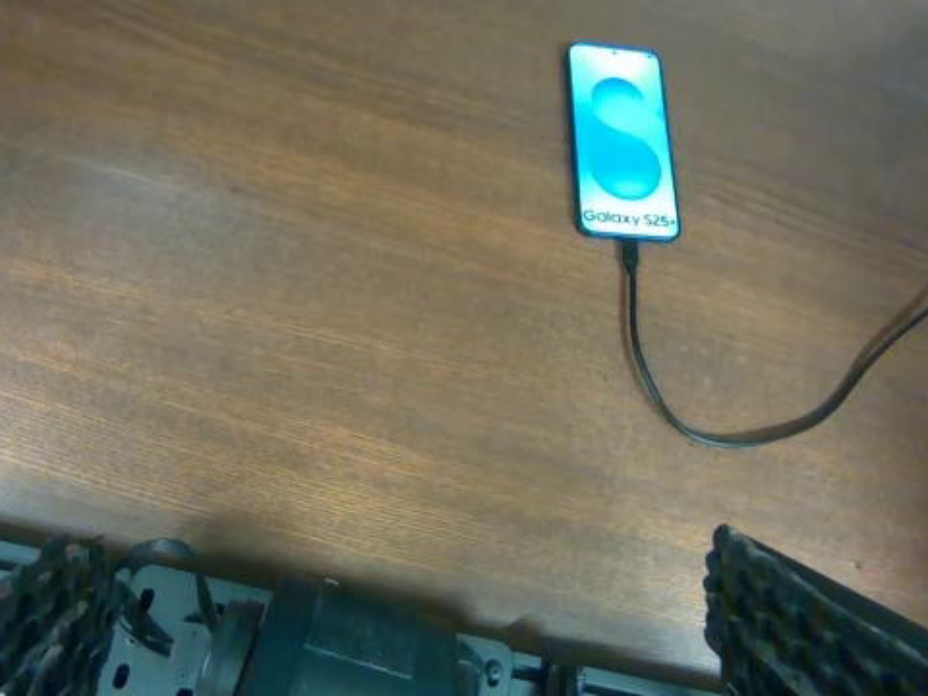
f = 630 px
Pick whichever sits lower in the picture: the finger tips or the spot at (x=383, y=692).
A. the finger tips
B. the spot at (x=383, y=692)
B
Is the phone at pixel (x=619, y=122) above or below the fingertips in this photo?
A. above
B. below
A
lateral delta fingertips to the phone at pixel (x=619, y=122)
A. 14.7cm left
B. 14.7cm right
B
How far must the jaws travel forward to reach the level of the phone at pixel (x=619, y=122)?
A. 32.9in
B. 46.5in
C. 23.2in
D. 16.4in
D
